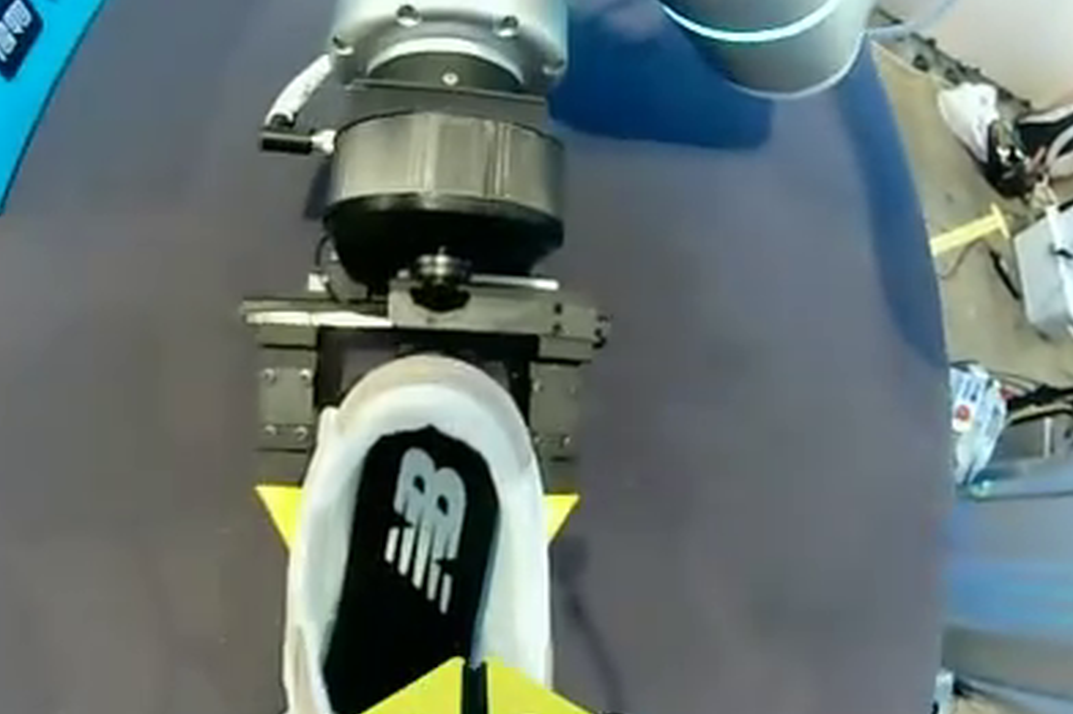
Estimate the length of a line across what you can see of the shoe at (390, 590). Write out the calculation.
True size ≈ 8.0 cm
Edge pixels: (288, 590), (548, 590)
Size in pixels = 548 − 288 = 260 px
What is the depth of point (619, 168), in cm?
29.2
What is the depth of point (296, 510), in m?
0.200
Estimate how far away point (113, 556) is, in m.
0.242
